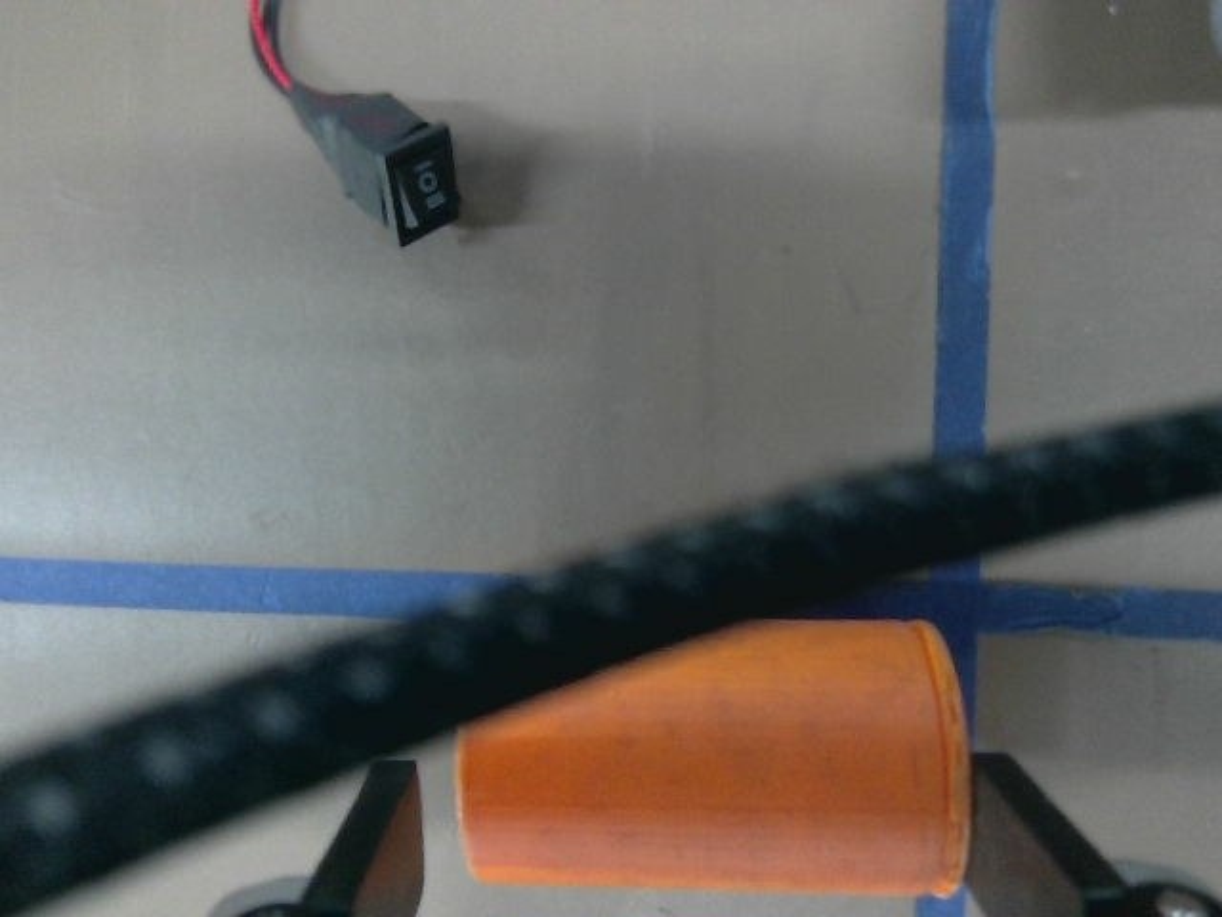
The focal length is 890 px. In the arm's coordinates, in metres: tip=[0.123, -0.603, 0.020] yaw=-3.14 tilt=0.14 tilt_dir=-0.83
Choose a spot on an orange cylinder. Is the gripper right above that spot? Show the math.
Orange cylinder: at (709, 757)
Where the gripper would land: (685, 779)
Error right in the image: about 0.004 m
Error up in the image: about 0.010 m
Image right, in the arm's axes = (cos(yaw), sin(yaw)) = (cos(-3.14), sin(-3.14)) = (-1.000, -0.002)
Image up, in the arm's axes = (-sin(yaw), cos(yaw)) = (0.002, -1.000)
Move = error right * image right + error up * image up = 0.004 * (-1.000, -0.002) + 0.010 * (0.002, -1.000) = (-0.004, -0.010) m
Target = tip + move = (0.123, -0.603) + (-0.004, -0.010) = (0.119, -0.613) m
Length of the move = sqrt((-0.004)^2 + (-0.010)^2) = 0.011 m
Lined up (within 0.02 m)? 0.011 < 0.02, so yes
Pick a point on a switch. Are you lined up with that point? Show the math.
Switch: at (411, 180)
Where the gripper would land: (685, 779)
Error right in the image: about -0.048 m
Error up in the image: about 0.110 m
Image right, in the arm's axes = (cos(yaw), sin(yaw)) = (cos(-3.14), sin(-3.14)) = (-1.000, -0.002)
Image up, in the arm's axes = (-sin(yaw), cos(yaw)) = (0.002, -1.000)
Move = error right * image right + error up * image up = -0.048 * (-1.000, -0.002) + 0.110 * (0.002, -1.000) = (0.048, -0.110) m
Target = tip + move = (0.123, -0.603) + (0.048, -0.110) = (0.171, -0.713) m
Length of the move = sqrt(0.048^2 + (-0.110)^2) = 0.120 m
Lined up (within 0.02 m)? 0.120 >= 0.02, so no
